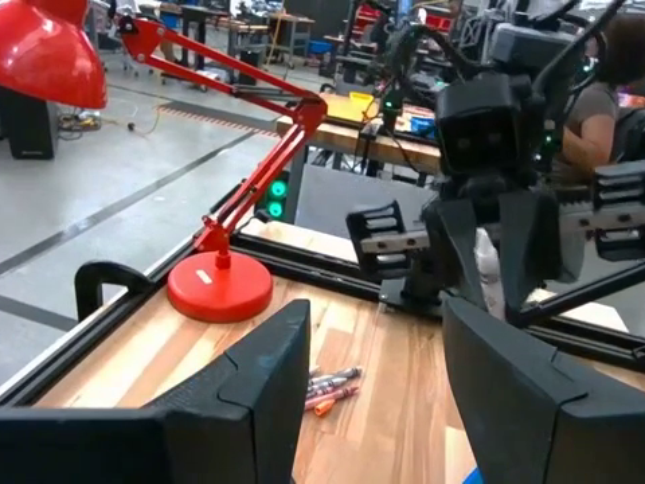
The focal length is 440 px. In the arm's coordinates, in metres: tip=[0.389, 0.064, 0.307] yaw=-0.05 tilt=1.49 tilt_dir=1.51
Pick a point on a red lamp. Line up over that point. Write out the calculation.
Red lamp: at (16, 41)
Where the gripper would land: below the image
Gap right in the image ~ -0.279 m
Gap up in the image ~ 0.292 m
Image right, in the arm's axes = (cos(yaw), sin(yaw)) = (cos(-0.05), sin(-0.05)) = (0.999, -0.050)
Image up, in the arm's axes = (-sin(yaw), cos(yaw)) = (0.050, 0.999)
Move = gap right * image right + gap up * image up = -0.279 * (0.999, -0.050) + 0.292 * (0.050, 0.999) = (-0.264, 0.306) m
New position = tip + move = (0.389, 0.064) + (-0.264, 0.306) = (0.125, 0.370) m
Distance to move = sqrt((-0.264)**2 + 0.306**2) = 0.404 m
Lined up before moving (within 0.02 m)? 0.404 >= 0.02, so no
